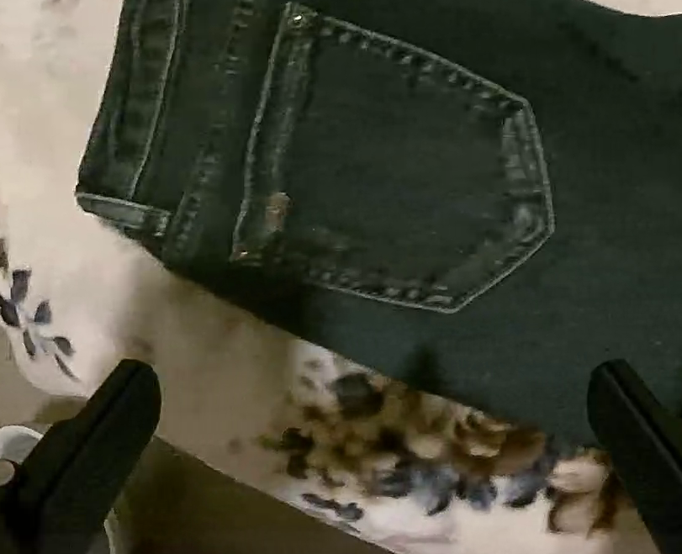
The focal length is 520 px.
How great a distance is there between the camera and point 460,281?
0.204 meters

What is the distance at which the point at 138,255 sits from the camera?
0.268m

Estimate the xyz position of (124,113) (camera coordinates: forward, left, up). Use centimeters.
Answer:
(21.7, 10.5, 7.4)

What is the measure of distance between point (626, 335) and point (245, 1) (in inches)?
8.49

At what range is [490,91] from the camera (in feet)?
0.608

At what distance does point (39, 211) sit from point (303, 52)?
0.672 feet

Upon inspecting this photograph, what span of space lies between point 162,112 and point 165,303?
0.344 ft

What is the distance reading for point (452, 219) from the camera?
20.0 centimetres

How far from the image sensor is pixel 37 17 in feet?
0.850

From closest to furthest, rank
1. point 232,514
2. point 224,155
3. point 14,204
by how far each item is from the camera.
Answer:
1. point 224,155
2. point 14,204
3. point 232,514

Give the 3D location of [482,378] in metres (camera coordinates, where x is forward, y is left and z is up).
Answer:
(0.214, -0.061, -0.046)

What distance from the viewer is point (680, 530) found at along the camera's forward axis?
2.54 inches

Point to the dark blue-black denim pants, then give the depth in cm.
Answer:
[452, 179], 19.6 cm

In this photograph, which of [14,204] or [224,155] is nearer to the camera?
[224,155]

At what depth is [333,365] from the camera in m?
0.248

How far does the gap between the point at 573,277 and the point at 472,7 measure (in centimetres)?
11.8

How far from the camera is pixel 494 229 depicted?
0.646 feet
